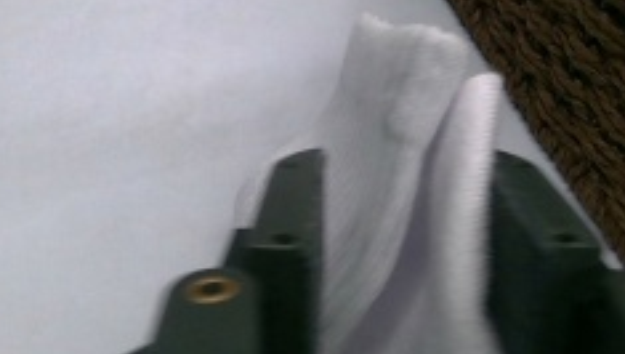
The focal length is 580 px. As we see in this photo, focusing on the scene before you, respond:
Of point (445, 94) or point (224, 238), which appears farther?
point (224, 238)

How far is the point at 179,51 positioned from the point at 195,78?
15mm

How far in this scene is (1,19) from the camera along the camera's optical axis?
220 mm

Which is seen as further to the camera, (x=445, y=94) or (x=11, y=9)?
(x=11, y=9)

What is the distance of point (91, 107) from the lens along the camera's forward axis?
0.646ft

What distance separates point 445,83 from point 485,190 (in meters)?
0.023

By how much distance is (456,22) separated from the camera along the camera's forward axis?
0.223m

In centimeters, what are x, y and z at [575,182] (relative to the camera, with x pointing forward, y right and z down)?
(17.6, 8.2, 0.2)

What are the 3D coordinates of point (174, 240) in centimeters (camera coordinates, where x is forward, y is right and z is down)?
(16.9, -4.0, 1.8)

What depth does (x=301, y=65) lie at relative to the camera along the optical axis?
210 millimetres

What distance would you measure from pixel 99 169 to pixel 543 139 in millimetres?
143

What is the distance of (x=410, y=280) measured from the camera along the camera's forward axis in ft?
0.345

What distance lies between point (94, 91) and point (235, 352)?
0.532ft

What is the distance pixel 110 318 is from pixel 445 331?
0.329 ft

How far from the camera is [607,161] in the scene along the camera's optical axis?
0.529 feet

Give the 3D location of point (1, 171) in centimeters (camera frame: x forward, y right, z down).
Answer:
(18.2, -9.5, -0.2)

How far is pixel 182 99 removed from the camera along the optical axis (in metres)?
0.200

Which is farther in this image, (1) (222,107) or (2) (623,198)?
(1) (222,107)

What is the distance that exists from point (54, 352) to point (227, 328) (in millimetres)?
107

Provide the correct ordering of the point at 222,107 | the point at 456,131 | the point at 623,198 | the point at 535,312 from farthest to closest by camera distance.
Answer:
the point at 222,107 > the point at 623,198 > the point at 456,131 > the point at 535,312

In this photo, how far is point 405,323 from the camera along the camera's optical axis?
0.103 metres

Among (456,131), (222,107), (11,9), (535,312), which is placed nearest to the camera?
(535,312)

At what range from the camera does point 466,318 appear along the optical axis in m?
0.090
